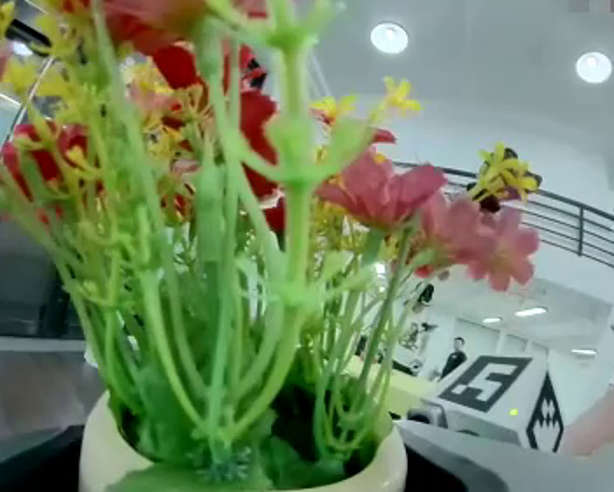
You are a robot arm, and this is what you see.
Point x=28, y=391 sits 0.23 m from the camera.
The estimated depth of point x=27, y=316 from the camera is 1.39 m.
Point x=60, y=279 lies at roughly 1.69 m from the camera.
